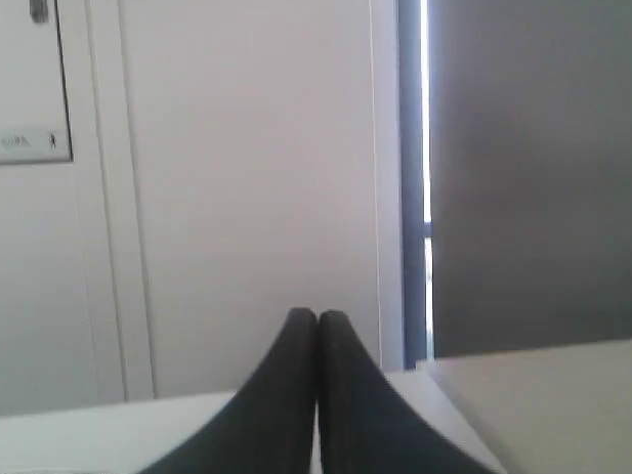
* **range delta the spot at column 487, row 256 minus the spot at column 142, row 442:** 34.8 cm
* **depth reading for the spot at column 27, row 454:** 66.3 cm
* **the spot at column 401, row 345 depth estimate:** 107.8 cm
* **the spot at column 197, row 424 or the spot at column 470, row 312 in front:** the spot at column 197, row 424
